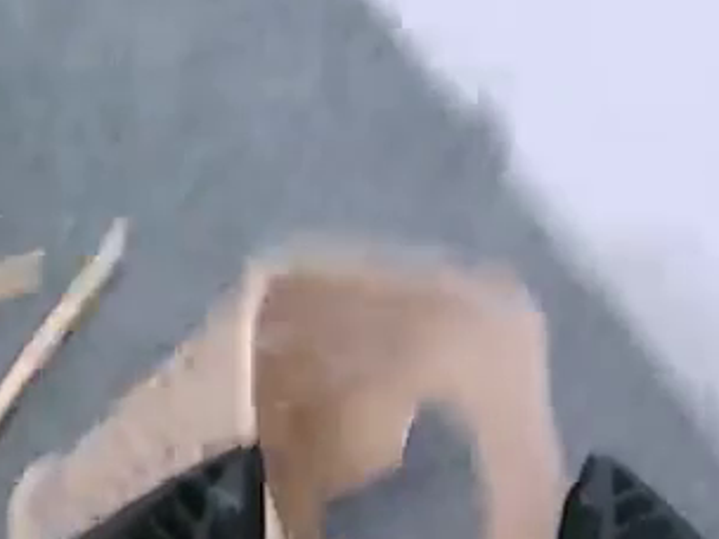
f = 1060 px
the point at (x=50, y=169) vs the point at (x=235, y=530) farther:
the point at (x=50, y=169)
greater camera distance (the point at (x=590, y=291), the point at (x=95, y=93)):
the point at (x=590, y=291)
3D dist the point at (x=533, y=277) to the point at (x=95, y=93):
19 cm
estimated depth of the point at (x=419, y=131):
45 cm
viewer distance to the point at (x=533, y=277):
45 cm
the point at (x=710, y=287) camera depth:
44 cm
